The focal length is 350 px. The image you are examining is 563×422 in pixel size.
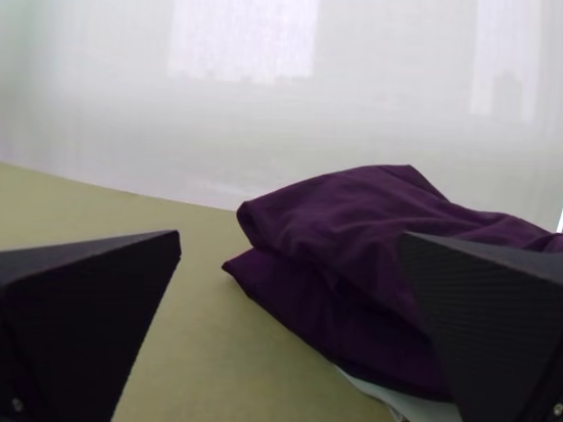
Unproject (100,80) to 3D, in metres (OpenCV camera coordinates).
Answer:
(-0.411, -0.277, 0.674)

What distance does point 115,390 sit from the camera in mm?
75

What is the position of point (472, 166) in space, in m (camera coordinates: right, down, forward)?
(0.381, -0.078, 0.623)

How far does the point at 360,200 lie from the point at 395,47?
1.380 feet

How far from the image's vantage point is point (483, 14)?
1.718ft

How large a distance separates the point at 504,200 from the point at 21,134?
1197 millimetres

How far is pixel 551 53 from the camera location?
0.519 m

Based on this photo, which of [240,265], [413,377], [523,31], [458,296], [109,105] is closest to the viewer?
[458,296]

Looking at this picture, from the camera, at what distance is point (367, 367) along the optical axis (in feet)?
0.762

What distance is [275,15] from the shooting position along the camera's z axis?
23.14 inches

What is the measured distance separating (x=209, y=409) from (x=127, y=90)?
26.22 inches

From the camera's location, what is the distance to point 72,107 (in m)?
0.704

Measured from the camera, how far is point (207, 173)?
70.1cm

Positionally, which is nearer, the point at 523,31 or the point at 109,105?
the point at 523,31

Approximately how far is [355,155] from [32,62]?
0.838 meters

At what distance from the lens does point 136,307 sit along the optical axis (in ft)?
0.272

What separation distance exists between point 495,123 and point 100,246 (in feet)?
2.352

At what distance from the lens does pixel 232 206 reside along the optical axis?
0.715 metres

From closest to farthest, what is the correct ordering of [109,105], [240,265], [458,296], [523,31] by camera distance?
[458,296], [240,265], [523,31], [109,105]

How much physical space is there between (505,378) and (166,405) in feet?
0.734

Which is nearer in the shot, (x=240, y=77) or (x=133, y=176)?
(x=240, y=77)

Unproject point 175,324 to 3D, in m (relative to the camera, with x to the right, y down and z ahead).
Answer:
(-0.095, 0.105, 0.297)

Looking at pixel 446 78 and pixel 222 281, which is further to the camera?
pixel 446 78
